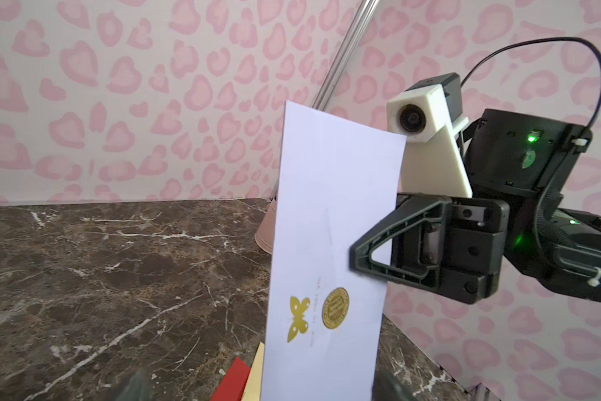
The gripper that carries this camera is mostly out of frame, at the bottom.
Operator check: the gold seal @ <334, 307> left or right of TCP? right
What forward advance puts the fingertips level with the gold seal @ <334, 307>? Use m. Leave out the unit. 0.070
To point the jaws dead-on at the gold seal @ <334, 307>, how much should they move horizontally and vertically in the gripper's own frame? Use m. 0.046 to the right, 0.033 down
